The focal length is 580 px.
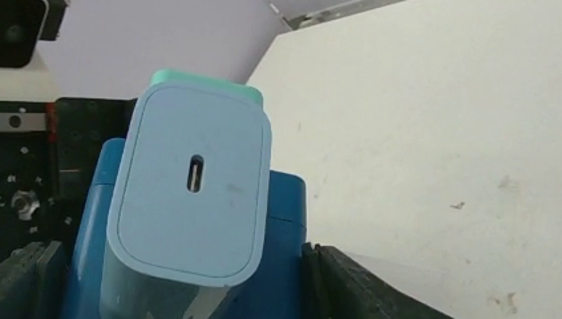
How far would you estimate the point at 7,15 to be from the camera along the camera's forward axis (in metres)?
0.244

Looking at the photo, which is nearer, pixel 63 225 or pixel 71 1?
pixel 63 225

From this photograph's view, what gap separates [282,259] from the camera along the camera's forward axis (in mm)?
140

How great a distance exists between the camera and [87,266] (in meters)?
0.127

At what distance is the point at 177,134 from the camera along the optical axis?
0.346 ft

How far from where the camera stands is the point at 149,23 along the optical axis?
81.1 cm

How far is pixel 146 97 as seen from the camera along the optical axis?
0.108 m

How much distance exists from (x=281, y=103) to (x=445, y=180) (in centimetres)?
32.3

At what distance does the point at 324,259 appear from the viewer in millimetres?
129

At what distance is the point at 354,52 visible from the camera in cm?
73.6

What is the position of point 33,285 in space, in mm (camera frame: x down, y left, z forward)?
(26, 50, 111)

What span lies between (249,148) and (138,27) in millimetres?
741

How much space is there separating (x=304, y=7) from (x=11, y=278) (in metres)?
0.852

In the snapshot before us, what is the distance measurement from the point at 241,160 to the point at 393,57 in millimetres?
584

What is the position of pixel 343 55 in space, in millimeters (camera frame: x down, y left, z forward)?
(-130, -75, 750)

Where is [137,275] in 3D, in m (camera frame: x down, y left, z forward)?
(0.019, 0.023, 0.092)

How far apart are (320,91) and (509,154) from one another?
0.298 metres

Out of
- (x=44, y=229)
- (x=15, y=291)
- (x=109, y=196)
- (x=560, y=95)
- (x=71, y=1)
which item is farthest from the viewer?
(x=71, y=1)

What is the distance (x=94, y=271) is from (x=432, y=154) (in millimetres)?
433

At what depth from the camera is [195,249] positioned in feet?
0.312

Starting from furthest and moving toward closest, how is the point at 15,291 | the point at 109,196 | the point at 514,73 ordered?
the point at 514,73
the point at 109,196
the point at 15,291

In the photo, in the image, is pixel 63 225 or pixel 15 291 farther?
pixel 63 225
